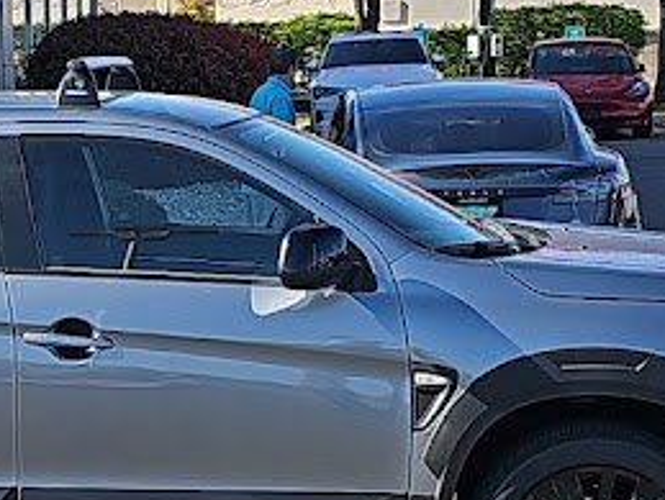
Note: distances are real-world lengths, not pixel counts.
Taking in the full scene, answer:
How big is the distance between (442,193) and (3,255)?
16.0ft

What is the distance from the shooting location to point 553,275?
18.6 ft

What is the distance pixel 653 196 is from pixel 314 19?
79.6 feet

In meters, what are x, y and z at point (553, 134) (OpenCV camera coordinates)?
(1.28, -0.67, 11.41)

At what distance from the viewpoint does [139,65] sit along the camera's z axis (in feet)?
71.5

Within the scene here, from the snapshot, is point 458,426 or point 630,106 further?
point 630,106

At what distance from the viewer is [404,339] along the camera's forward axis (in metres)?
5.53

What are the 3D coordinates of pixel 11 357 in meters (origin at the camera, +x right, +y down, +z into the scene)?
(-0.93, 0.31, 5.55)

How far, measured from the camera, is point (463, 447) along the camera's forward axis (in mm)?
5542

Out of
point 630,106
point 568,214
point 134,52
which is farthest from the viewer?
point 630,106

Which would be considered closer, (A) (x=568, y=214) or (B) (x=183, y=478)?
(B) (x=183, y=478)

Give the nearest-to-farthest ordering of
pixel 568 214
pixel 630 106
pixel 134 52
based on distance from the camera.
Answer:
pixel 568 214
pixel 134 52
pixel 630 106

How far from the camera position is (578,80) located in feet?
97.0

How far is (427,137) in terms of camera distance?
1141cm

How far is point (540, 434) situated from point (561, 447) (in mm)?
86

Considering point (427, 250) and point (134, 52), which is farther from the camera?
point (134, 52)

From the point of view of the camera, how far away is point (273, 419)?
218 inches

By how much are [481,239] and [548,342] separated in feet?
1.73

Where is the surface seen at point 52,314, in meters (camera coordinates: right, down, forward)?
(-0.81, 0.19, 5.57)

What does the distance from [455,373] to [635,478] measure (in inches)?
23.6

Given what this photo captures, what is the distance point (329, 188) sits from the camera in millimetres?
5760

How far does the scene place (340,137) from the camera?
12231 mm

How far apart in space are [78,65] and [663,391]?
2101 mm
